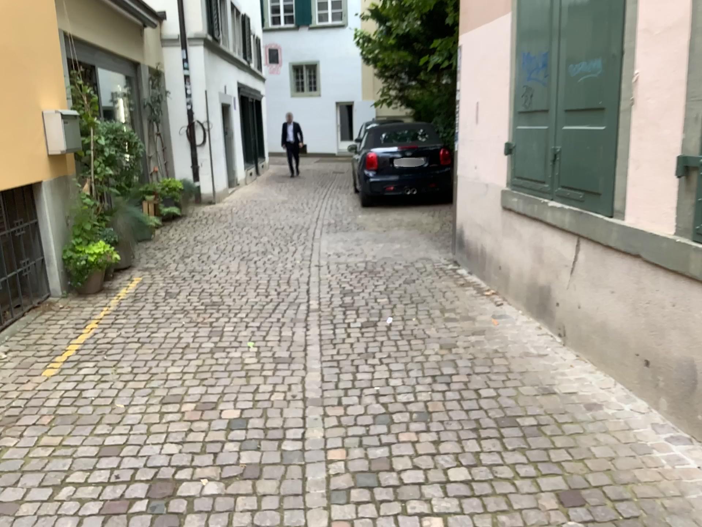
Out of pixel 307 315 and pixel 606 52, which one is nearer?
pixel 606 52

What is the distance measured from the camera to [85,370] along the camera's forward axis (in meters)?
3.53

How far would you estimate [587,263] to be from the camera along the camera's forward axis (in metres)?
3.42

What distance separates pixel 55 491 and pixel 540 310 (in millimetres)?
3099

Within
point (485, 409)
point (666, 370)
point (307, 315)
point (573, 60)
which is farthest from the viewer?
point (307, 315)

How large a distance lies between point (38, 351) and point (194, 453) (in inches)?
69.1

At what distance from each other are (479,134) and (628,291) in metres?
2.29

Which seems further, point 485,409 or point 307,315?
point 307,315

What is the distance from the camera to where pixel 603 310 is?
10.7 ft

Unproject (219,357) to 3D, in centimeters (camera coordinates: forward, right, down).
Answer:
(373, -80, 59)

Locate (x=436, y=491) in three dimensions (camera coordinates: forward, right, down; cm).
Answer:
(235, 36, 91)

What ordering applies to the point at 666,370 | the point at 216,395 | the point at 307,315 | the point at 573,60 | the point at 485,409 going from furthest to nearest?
1. the point at 307,315
2. the point at 573,60
3. the point at 216,395
4. the point at 485,409
5. the point at 666,370

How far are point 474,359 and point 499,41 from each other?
8.16 ft

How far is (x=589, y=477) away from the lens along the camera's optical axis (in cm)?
238

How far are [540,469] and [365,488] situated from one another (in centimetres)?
74

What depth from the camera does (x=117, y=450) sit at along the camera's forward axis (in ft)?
8.79

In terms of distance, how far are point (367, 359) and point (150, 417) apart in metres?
1.32

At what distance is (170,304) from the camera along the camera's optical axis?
4.84m

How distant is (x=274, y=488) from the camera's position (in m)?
2.39

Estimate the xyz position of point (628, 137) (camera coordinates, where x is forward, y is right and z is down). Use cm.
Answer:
(296, 142, -64)

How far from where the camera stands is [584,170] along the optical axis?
3.40 metres

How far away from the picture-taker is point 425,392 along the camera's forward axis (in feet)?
10.5
